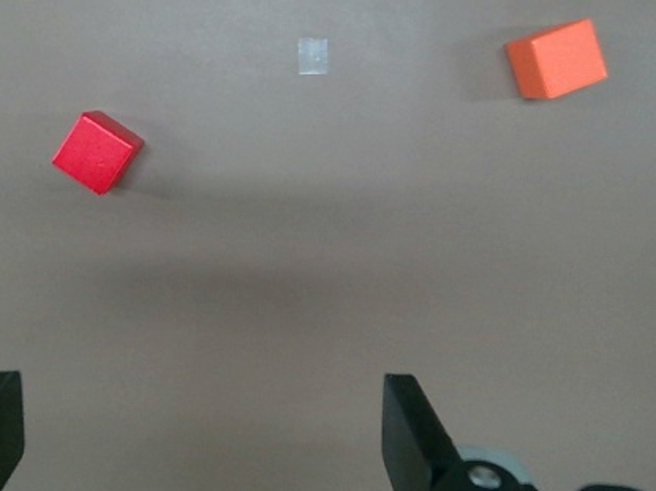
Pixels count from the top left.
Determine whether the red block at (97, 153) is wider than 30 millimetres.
yes
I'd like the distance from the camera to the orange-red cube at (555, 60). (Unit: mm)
471 millimetres
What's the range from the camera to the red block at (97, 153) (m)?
0.477 metres
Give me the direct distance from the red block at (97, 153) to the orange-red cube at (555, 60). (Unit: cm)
36.3 centimetres
